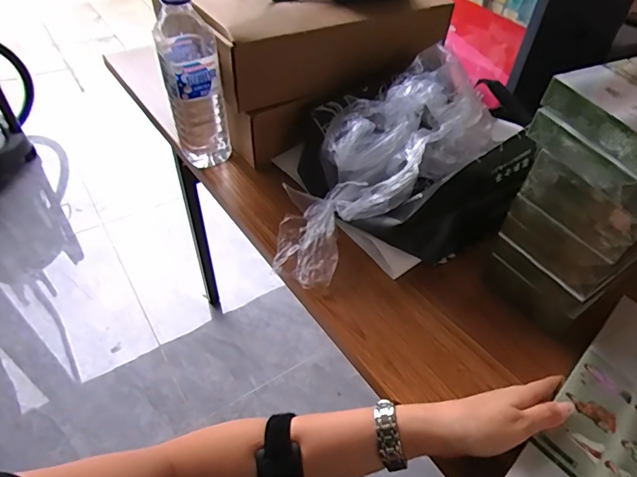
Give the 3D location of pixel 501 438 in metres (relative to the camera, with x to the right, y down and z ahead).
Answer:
(0.138, 0.151, 0.333)

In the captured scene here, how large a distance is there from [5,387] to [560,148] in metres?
1.374

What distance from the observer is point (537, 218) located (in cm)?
41.5

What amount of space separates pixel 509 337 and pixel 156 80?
80.3cm

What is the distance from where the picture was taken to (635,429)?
359 millimetres

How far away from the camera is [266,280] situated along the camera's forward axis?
1.475 metres

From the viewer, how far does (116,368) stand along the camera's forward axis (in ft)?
4.001

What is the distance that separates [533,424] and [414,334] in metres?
0.145

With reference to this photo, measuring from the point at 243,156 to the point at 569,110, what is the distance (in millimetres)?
408

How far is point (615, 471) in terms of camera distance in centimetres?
33.4

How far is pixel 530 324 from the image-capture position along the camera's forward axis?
0.488m

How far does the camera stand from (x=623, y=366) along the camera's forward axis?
39.7cm

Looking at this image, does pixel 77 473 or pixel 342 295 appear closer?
pixel 77 473

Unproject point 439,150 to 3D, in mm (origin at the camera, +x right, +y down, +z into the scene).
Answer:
(152, -111, 558)

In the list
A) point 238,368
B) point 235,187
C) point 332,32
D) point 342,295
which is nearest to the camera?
point 342,295

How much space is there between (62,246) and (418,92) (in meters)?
1.436

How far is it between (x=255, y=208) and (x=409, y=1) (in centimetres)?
36.3

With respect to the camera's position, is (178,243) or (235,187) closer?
(235,187)

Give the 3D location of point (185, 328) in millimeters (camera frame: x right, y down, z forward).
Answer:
(-380, 260, 1318)

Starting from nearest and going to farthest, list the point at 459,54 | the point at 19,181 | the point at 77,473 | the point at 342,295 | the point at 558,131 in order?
the point at 77,473 < the point at 558,131 < the point at 342,295 < the point at 459,54 < the point at 19,181

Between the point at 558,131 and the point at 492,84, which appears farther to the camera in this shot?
the point at 492,84

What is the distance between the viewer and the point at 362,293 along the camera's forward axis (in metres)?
0.497

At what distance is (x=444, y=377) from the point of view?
43.0 cm
